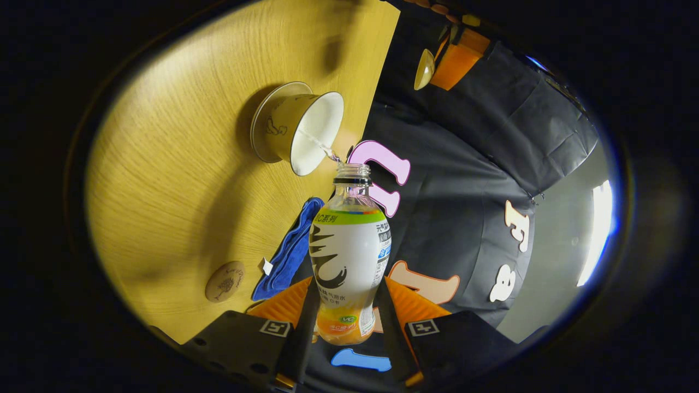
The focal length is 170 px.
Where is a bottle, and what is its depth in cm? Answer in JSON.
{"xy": [350, 231], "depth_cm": 11.3}
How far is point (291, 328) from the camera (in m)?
0.064
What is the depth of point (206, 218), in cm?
12.5
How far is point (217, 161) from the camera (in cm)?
11.1
